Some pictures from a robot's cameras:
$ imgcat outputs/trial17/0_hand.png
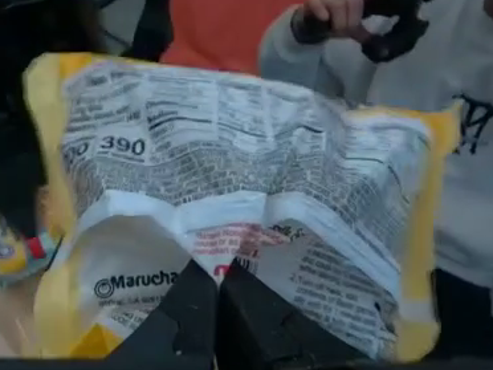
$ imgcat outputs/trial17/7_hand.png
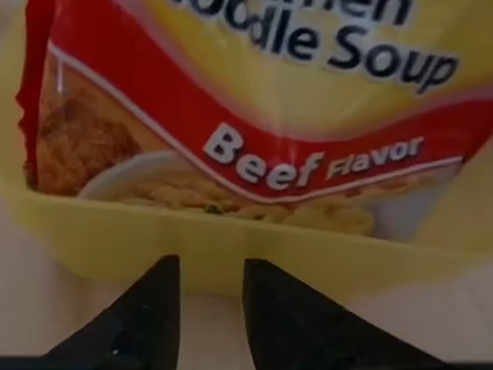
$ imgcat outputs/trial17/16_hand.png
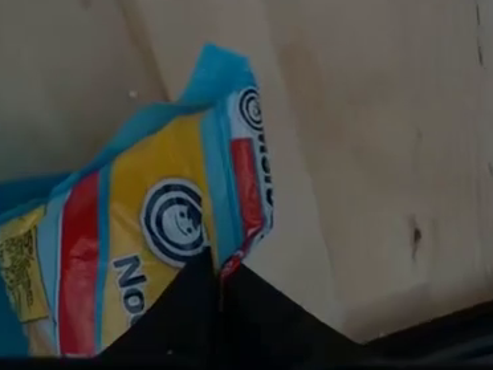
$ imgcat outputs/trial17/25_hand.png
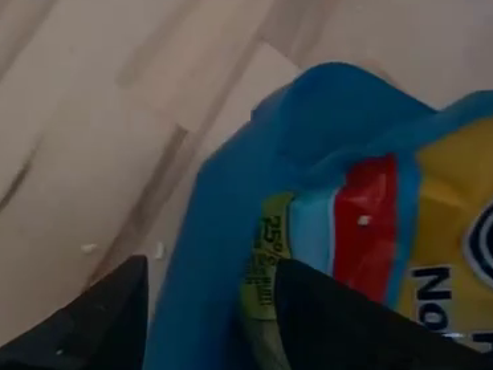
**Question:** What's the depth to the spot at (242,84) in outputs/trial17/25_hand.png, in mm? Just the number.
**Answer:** 172

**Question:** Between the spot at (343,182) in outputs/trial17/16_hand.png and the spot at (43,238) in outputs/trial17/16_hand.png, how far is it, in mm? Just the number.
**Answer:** 145

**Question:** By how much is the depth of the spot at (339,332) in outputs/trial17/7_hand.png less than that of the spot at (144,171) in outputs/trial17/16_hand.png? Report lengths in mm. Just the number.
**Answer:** 32

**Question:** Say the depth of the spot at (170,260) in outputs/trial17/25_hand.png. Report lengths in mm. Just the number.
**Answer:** 151

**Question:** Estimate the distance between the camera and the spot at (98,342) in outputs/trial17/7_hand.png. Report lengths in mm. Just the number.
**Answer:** 59

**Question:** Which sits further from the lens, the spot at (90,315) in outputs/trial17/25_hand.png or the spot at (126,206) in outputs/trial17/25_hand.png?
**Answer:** spot at (126,206) in outputs/trial17/25_hand.png

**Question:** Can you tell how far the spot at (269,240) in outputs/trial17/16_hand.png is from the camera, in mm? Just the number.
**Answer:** 214

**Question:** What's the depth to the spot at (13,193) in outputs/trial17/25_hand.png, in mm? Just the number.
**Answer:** 128

